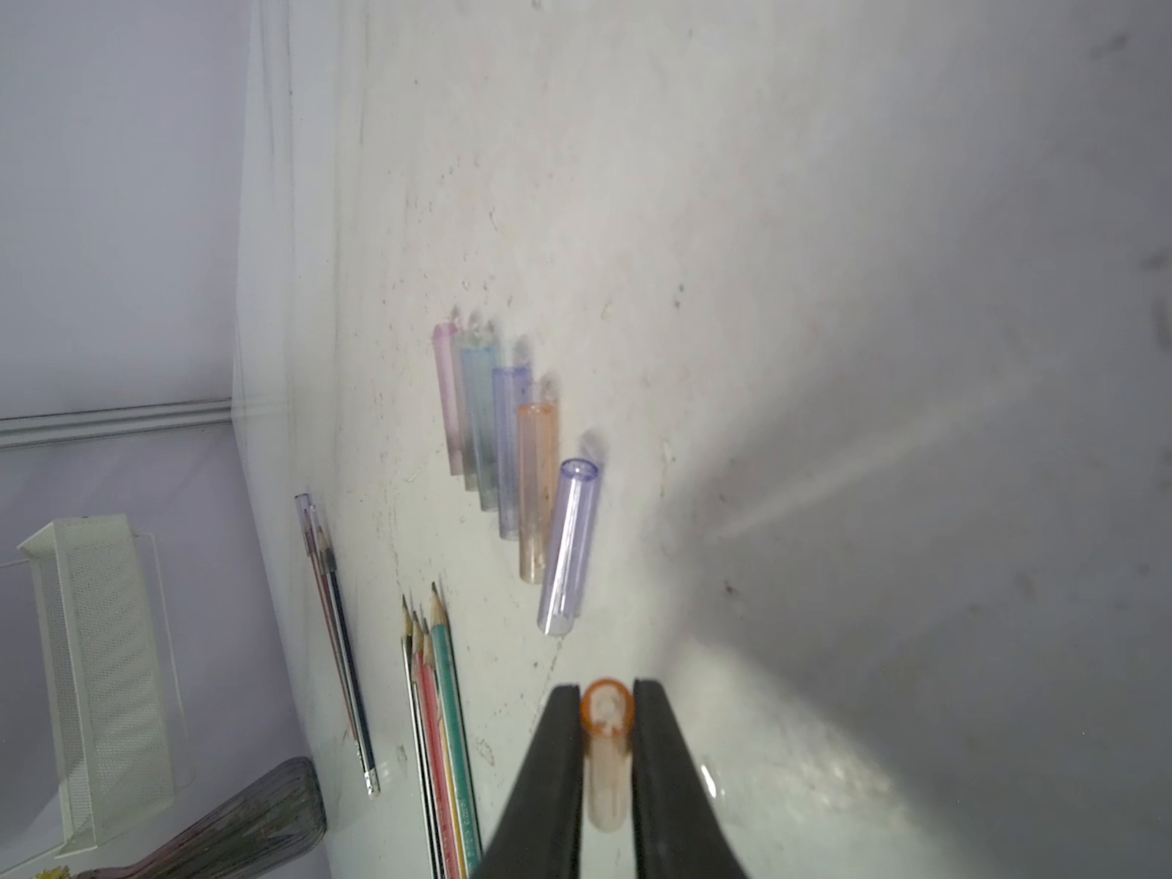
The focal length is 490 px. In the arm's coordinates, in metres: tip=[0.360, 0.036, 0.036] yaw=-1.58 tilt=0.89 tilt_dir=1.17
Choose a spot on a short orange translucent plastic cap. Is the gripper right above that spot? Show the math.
Short orange translucent plastic cap: at (606, 714)
Where the gripper would land: (683, 659)
Gap right in the picture ≈ 0.006 m, ignoring height (the point only appears left of the landing spot because of the viewpoint)
Gap up in the picture ≈ 0.005 m, ignoring height (the point only appears below the landing spot because of the viewpoint)
Picture right, in the arm's axes = (cos(yaw), sin(yaw)) = (cos(-1.58), sin(-1.58)) = (-0.009, -1.000)
Picture up, in the arm's axes = (-sin(yaw), cos(yaw)) = (1.000, -0.009)
Move = gap right × picture right + gap up × picture up = 0.006 × (-0.009, -1.000) + 0.005 × (1.000, -0.009) = (0.005, -0.006) m
New position = tip + move = (0.360, 0.036) + (0.005, -0.006) = (0.365, 0.030) m
Distance to move = √(0.005² + (-0.006)²) = 0.008 m
Lined up (within 0.02 m)? 0.008 < 0.02, so yes
